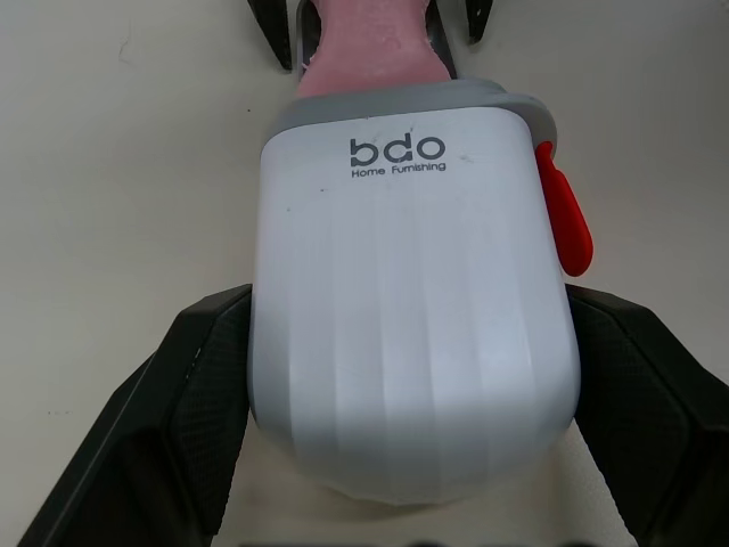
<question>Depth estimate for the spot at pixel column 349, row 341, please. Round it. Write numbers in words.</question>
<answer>three inches</answer>
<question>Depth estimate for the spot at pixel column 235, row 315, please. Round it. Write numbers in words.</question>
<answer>three inches</answer>
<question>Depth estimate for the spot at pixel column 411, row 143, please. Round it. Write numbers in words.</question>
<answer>three inches</answer>
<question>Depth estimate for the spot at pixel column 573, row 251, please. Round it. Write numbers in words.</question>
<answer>four inches</answer>
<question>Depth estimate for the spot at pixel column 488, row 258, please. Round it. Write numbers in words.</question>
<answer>three inches</answer>
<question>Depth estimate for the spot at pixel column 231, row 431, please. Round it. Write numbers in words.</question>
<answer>three inches</answer>
